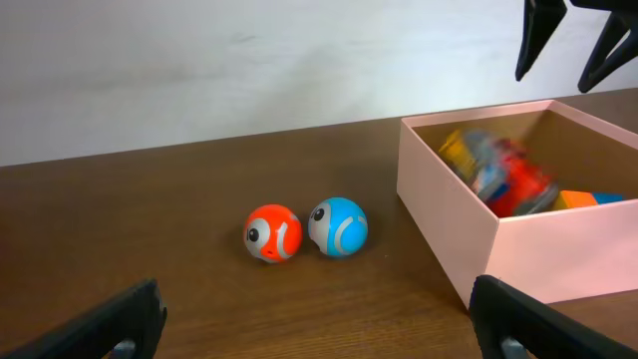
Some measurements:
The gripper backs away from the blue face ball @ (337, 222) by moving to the left.
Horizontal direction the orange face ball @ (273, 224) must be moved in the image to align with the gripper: right.
